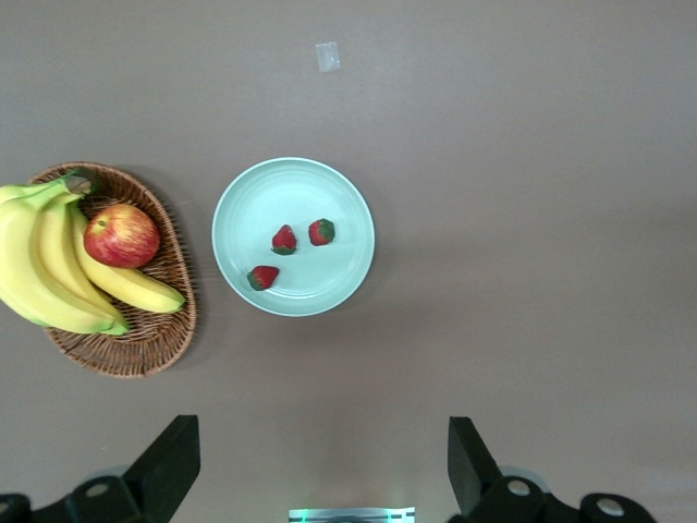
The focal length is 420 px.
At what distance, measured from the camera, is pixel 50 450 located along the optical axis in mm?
626

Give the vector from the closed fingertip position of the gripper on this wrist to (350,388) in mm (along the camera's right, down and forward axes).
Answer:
(8, 110, 430)

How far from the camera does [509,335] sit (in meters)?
0.571

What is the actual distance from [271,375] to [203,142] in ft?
1.053

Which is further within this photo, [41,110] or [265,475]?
[265,475]

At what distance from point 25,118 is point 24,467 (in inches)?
20.10

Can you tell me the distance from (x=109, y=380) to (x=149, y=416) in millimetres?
77

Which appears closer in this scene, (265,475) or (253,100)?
(253,100)

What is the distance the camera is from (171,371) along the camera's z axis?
0.590 metres

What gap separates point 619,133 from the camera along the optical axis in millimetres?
504

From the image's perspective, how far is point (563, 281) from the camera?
551 mm

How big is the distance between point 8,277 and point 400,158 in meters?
0.441

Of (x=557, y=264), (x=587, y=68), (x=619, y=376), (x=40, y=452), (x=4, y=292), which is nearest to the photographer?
(x=4, y=292)

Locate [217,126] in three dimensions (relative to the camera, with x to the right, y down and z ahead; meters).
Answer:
(-0.162, -0.168, 0.507)

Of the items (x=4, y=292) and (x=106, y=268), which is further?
(x=106, y=268)

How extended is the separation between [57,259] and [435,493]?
1.966ft

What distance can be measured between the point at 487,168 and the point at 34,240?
0.515m

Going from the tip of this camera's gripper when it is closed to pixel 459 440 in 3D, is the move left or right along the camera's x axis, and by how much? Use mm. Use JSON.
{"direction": "right", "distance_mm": 44}

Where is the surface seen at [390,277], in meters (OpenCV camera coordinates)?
(0.050, 0.014, 0.552)

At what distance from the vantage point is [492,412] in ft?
1.970

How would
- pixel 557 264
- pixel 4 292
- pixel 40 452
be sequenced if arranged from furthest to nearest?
pixel 40 452 > pixel 557 264 > pixel 4 292

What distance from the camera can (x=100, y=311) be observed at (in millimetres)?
490

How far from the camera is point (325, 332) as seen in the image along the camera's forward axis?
0.573m

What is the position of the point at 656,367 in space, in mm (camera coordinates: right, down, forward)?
(422, 141, 580)

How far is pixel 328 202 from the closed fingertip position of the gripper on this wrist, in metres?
0.387

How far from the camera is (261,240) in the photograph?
53.7 centimetres

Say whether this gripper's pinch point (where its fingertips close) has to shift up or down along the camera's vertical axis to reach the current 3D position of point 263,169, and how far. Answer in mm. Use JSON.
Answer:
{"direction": "up", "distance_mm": 177}
